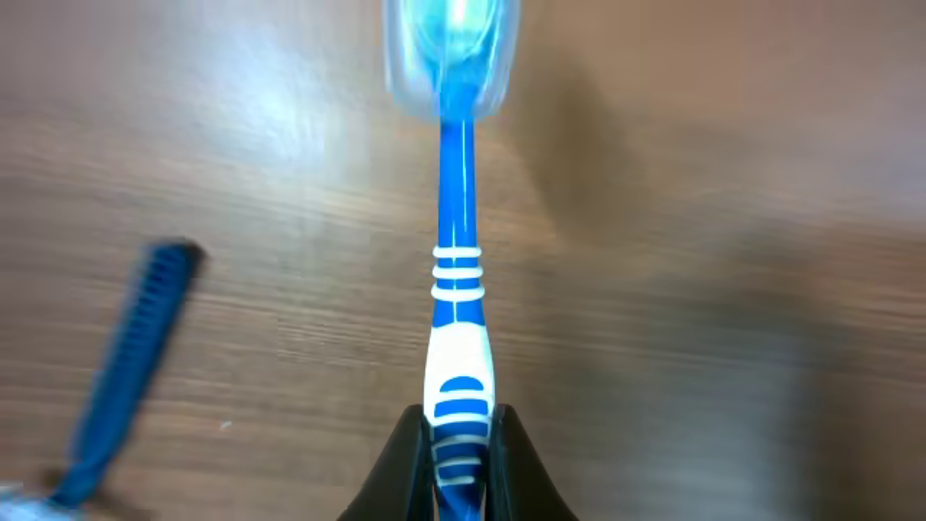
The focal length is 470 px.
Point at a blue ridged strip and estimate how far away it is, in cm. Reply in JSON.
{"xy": [133, 348], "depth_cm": 16.5}
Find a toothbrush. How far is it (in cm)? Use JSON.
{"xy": [456, 275], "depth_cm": 8.5}
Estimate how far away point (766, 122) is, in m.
0.153
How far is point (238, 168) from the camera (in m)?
0.156
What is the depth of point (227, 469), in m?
0.174
